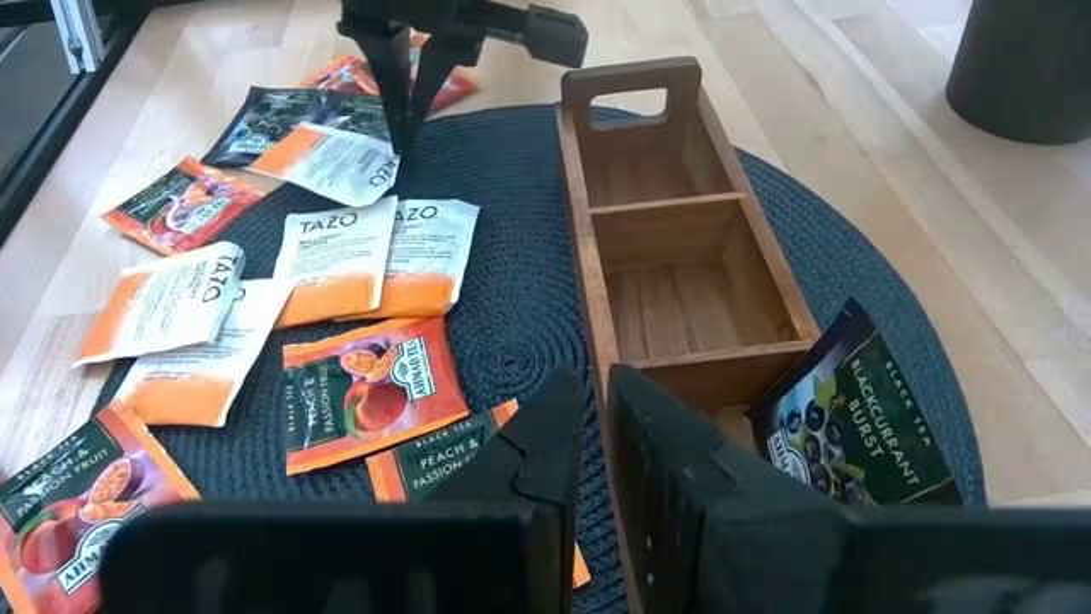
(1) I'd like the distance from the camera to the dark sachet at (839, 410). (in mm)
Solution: ~162 mm
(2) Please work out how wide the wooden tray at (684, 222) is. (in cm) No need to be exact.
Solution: ~8 cm
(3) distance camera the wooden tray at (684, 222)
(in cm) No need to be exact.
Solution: ~25 cm
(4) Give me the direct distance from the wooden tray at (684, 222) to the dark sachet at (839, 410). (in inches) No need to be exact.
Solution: ~4 in
